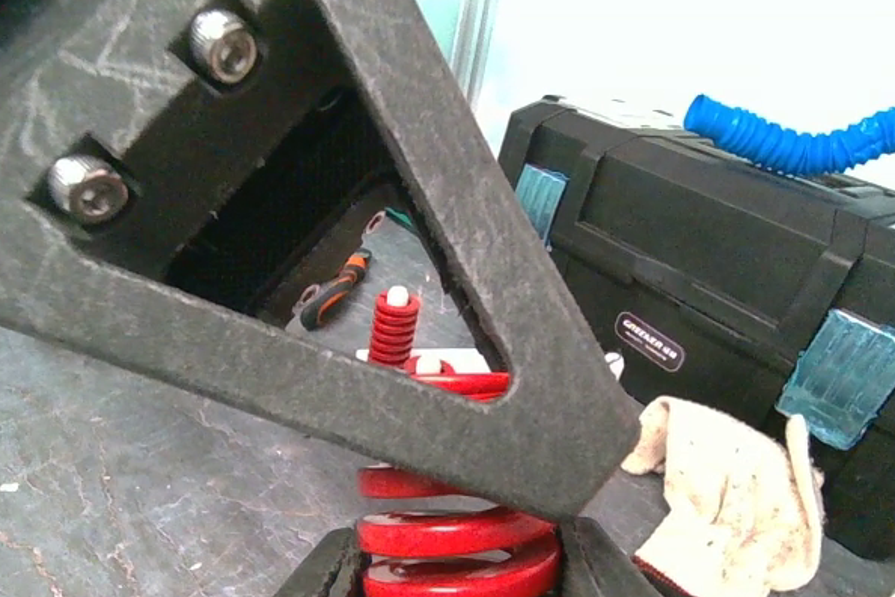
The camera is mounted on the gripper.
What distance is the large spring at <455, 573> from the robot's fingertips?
16 mm
